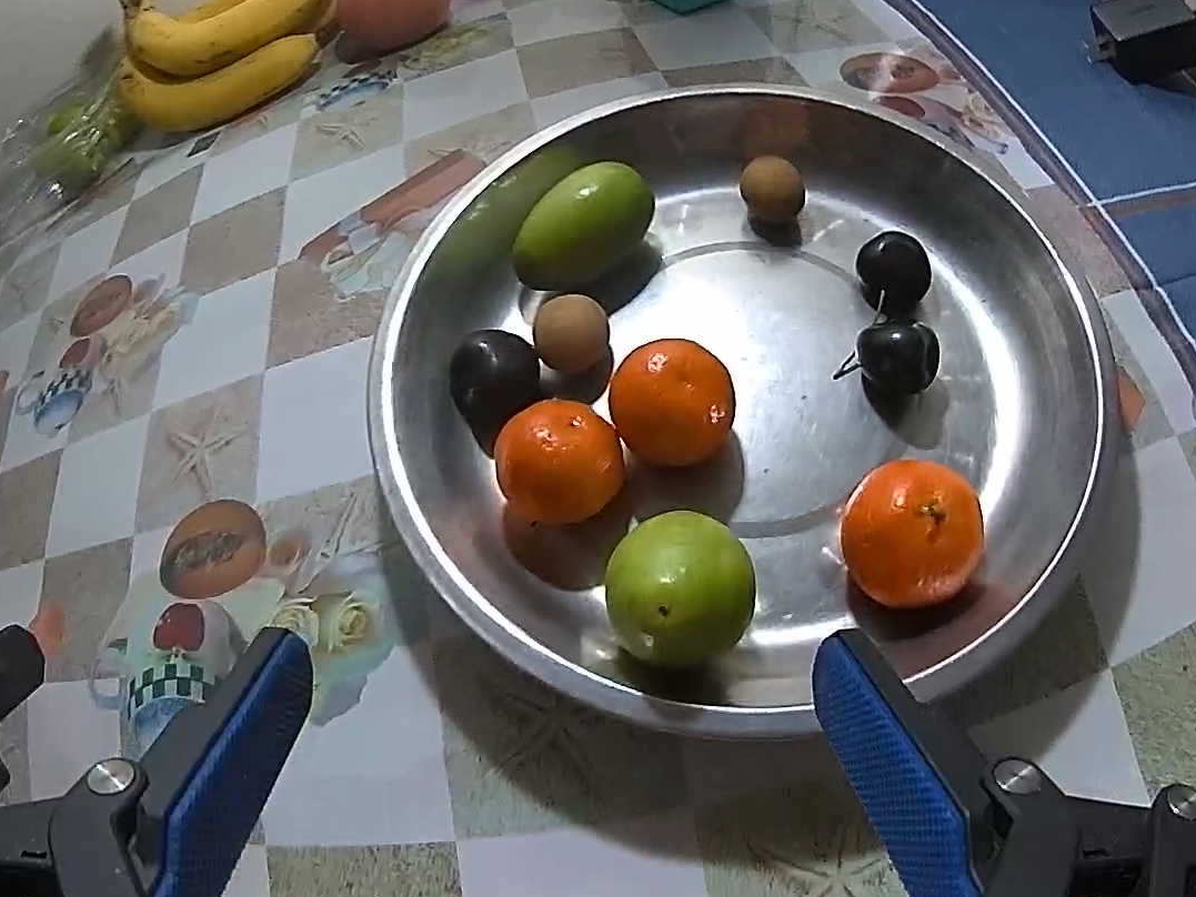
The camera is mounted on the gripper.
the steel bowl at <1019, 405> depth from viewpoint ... 18.3 cm
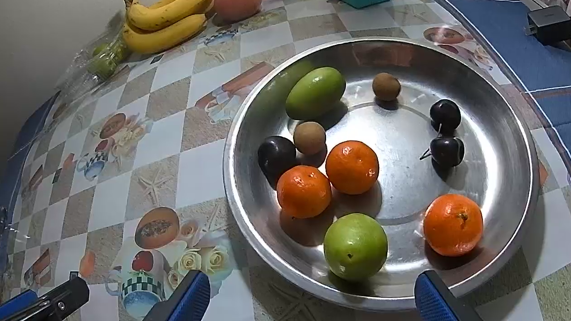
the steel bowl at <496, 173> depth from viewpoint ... 18.1 cm
